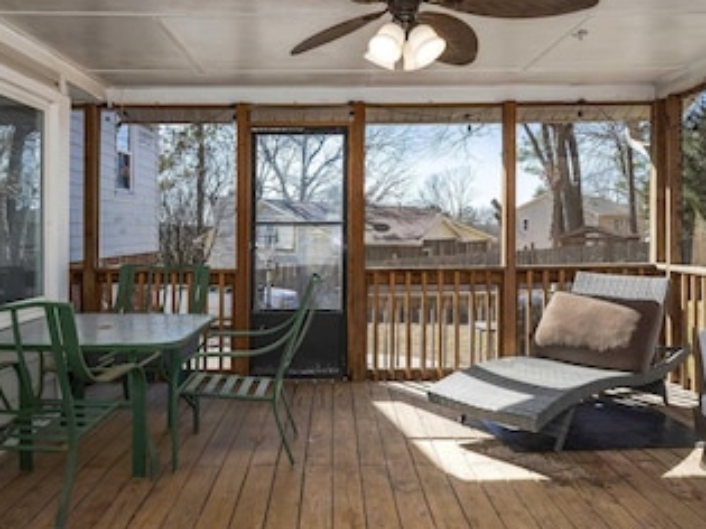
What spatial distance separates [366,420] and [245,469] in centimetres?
105

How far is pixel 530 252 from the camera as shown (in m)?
5.70

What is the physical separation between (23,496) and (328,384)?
2524mm

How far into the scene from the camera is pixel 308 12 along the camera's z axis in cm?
362

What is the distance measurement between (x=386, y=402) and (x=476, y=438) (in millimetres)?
961

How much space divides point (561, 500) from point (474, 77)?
3266mm

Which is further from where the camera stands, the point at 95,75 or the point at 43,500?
the point at 95,75

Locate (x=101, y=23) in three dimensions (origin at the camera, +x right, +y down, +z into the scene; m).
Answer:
(-1.45, -1.41, 3.91)

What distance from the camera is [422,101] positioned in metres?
5.41

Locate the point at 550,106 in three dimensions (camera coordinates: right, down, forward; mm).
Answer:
(1643, -1314, 5420)

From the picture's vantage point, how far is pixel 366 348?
18.1 feet

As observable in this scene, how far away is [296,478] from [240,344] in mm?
2237

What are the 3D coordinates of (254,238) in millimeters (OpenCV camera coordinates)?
(-795, -220, 5524)

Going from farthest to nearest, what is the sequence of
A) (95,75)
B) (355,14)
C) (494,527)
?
1. (95,75)
2. (355,14)
3. (494,527)

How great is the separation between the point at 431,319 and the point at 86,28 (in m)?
3.32

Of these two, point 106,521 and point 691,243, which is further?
point 691,243

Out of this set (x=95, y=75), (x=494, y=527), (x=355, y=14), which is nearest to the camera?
(x=494, y=527)

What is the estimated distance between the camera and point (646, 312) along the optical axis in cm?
429

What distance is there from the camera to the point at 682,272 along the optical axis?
518cm

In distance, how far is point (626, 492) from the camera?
318cm

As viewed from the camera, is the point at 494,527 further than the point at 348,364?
No

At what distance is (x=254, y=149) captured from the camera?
5499 millimetres

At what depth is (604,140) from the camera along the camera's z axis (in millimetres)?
5920
